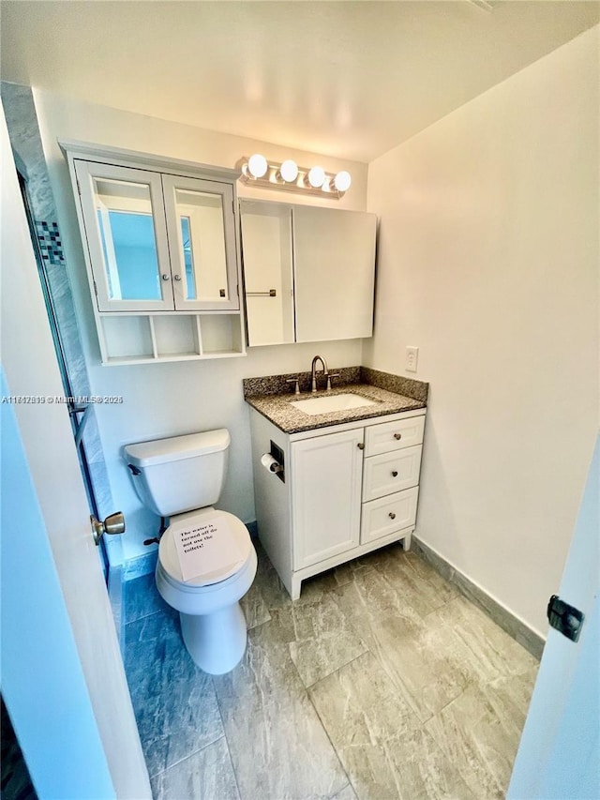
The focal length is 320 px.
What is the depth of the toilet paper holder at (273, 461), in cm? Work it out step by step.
Opposite edges: (270, 440), (284, 482)
Actual size ≈ 20.4 cm
Size in pixels = √((284 - 270)² + (482 - 440)²) = 44 px
Distance = focal length · actual size / size in pixels = 320 · 20.4 / 44 = 148.4 cm
